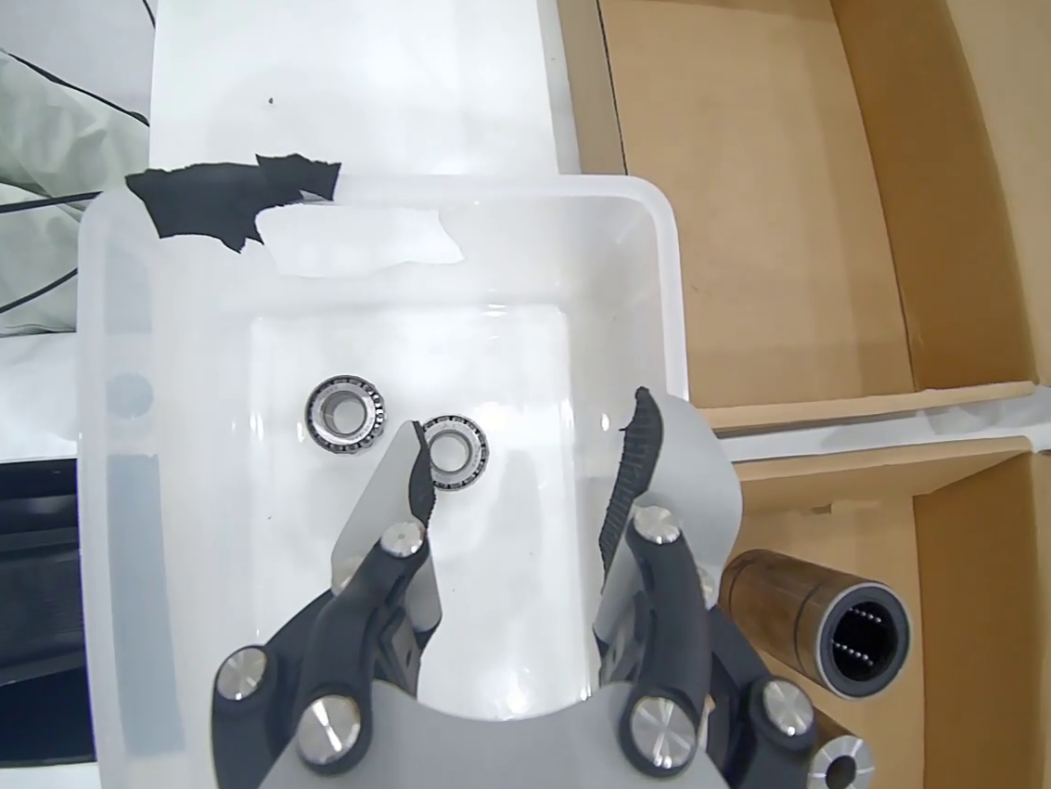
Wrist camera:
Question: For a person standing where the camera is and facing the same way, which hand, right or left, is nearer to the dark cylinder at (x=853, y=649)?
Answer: right

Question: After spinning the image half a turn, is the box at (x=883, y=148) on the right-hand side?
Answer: no

